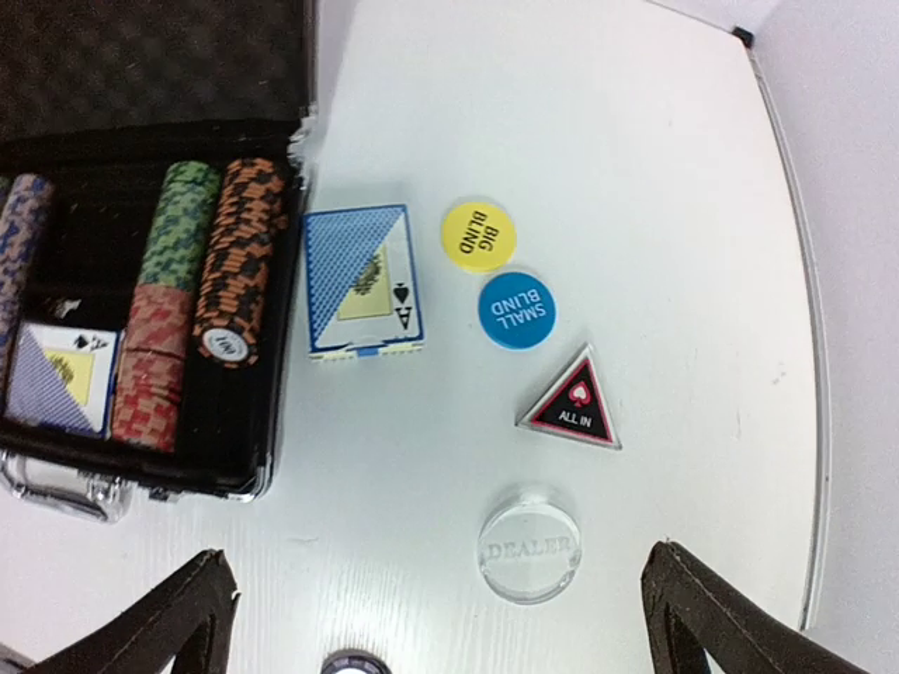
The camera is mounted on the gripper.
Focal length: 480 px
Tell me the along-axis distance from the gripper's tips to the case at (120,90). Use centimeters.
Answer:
23.9 centimeters
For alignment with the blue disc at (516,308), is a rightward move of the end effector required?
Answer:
yep
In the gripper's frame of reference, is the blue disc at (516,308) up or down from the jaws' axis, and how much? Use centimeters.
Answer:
2.9 centimeters down
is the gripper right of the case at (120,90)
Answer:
yep
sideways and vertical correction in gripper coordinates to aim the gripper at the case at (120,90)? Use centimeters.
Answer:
21.3 centimeters left and 12.8 centimeters up
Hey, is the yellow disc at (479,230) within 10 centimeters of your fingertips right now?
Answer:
nope
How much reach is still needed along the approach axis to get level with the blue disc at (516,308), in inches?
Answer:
8.5 inches
